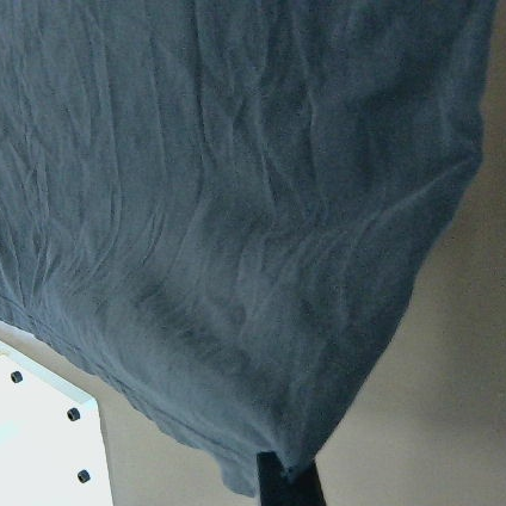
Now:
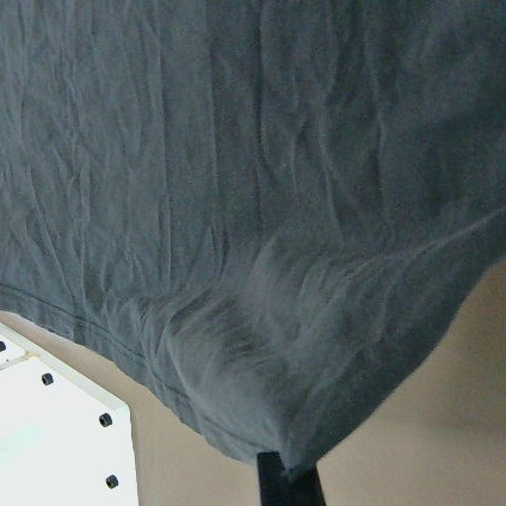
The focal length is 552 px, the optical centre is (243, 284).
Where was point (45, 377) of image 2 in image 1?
[15, 375]
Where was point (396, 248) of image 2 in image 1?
[332, 225]
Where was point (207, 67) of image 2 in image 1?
[148, 55]
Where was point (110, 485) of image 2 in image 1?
[82, 479]
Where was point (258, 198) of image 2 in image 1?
[203, 183]
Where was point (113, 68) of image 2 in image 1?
[62, 60]
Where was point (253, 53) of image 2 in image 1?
[190, 38]
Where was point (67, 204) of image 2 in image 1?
[26, 199]
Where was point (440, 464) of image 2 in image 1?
[387, 437]
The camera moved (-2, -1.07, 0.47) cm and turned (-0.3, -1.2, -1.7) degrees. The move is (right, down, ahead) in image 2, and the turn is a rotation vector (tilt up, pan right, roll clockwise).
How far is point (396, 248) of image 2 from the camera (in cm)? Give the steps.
Match in image 1: (332, 225)
Lens distortion: small
Corrected for the turn = (332, 225) rotated by (0.3, 1.2, 1.7) degrees = (346, 225)
Disparity in x = 346 - 396 = -50 px
Pixels from centre = 346 - 243 = 103 px
Depth = (focal length × move right - pixels from centre × move ahead) / disparity = (552 × (-2) - 103 × 0.47) / (-50) = (-1104 - 48.41) / (-50) = -1152.41 / (-50) = 23.0 cm
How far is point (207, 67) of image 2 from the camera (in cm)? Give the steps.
Match in image 1: (148, 55)
Lens distortion: small
Corrected for the turn = (148, 55) rotated by (0.3, 1.2, 1.7) degrees = (167, 50)
Disparity in x = 167 - 207 = -40 px
Pixels from centre = 167 - 243 = -76 px
Depth = (focal length × move right - pixels from centre × move ahead) / disparity = (552 × (-2) - (-76) × 0.47) / (-40) = (-1104 - (-35.72)) / (-40) = -1068.28 / (-40) = 26.7 cm
